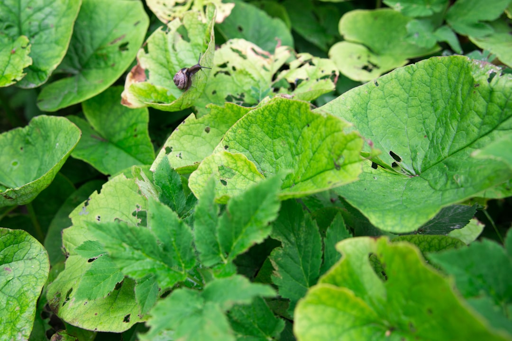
What distance separates the large green leaf @ 282,150 from the camera (m)?
0.426 m

Along the viewing direction, how far away is the surface at 23,271 (m)?
0.452 m

Is the camera more than 0.23 m away from the surface at 301,266? Yes or no?
yes

depth check: the surface at 249,51 vs the surface at 388,290, which is farther
the surface at 249,51

What distance separates the large green leaf @ 282,150 from the surface at 23,271 (m)?
0.250 m

